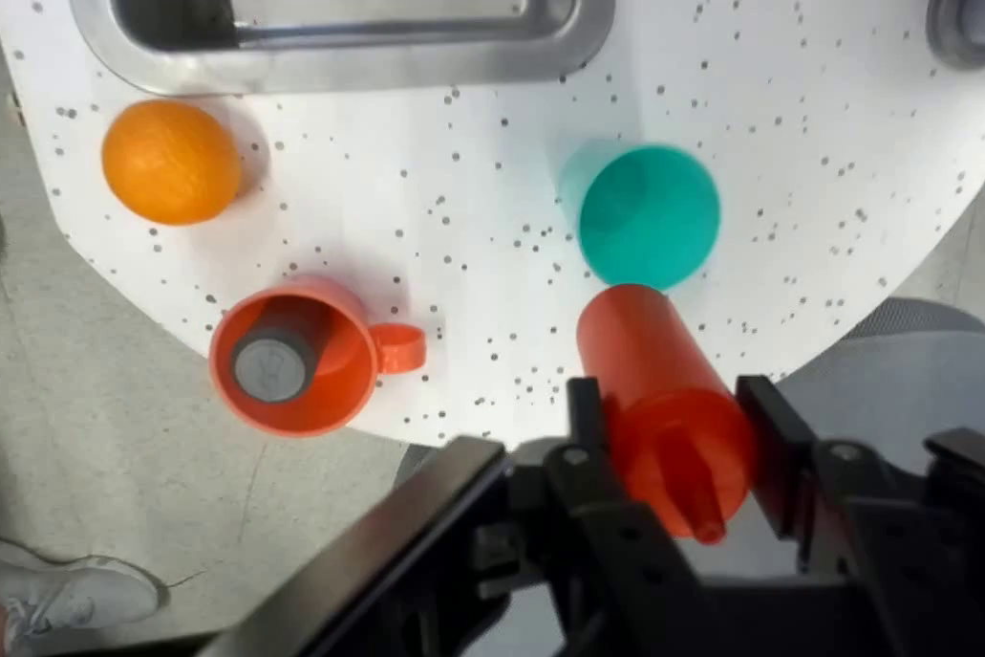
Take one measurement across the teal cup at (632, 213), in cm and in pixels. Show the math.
Real size ≈ 4.7 cm
Edge pixels: (581, 208), (719, 223)
Size in the image = sqrt((719 - 581)^2 + (223 - 208)^2) = 139 px
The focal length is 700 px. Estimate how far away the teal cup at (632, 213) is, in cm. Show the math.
Depth = focal length * real size / size in the image = 700 * 4.7 / 139 = 23.7 cm
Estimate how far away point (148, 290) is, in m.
0.273
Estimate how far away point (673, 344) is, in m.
0.171
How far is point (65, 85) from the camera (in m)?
0.242
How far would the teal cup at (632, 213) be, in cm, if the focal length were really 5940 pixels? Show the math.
Depth = focal length * real size / size in the image = 5940 * 4.7 / 139 = 200.8 cm
